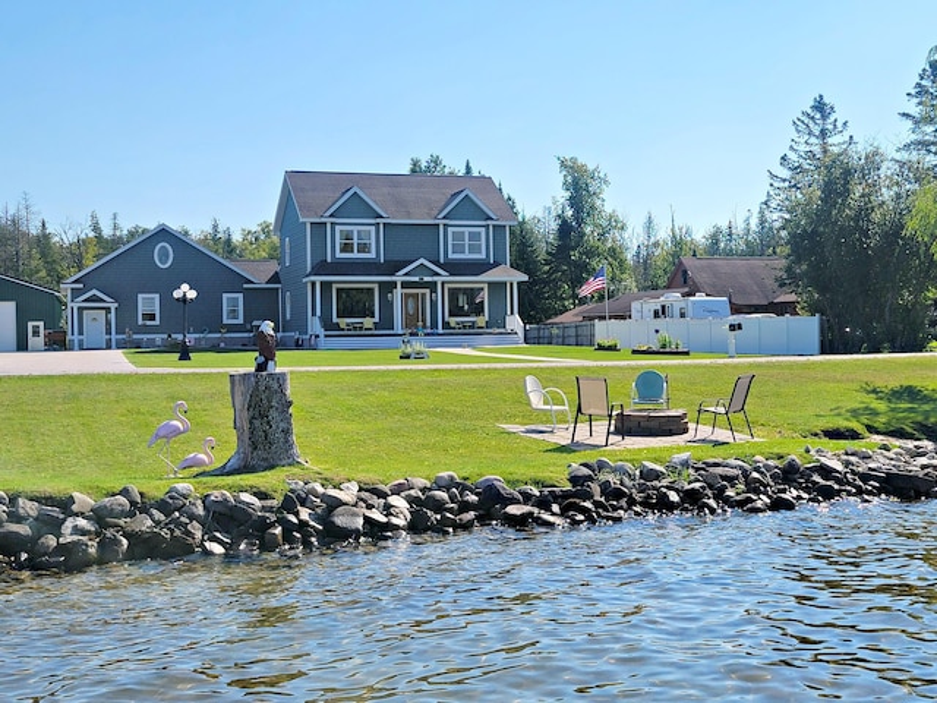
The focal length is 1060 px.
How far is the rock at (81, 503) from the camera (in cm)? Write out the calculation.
Edges: (65, 503), (94, 503)
Actual size ≈ 29.9 cm
Size in pixels = 94 - 65 = 29 px
Depth = focal length × actual size / size in pixels = 1060 × 29.9 / 29 = 1092.9 cm
